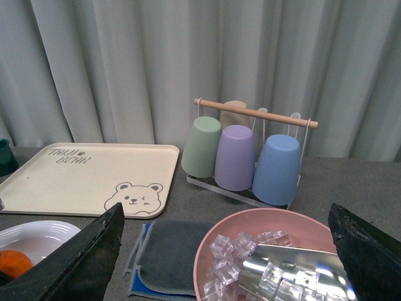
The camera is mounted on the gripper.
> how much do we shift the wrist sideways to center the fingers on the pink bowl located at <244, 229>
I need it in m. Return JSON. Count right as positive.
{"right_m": 0.054}
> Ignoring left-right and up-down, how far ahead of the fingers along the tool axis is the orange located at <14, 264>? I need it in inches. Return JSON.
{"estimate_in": 5.3}
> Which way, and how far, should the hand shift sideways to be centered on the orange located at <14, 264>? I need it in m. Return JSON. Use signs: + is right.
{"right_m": -0.258}
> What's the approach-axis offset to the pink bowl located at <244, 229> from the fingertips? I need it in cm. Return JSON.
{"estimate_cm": 17.9}
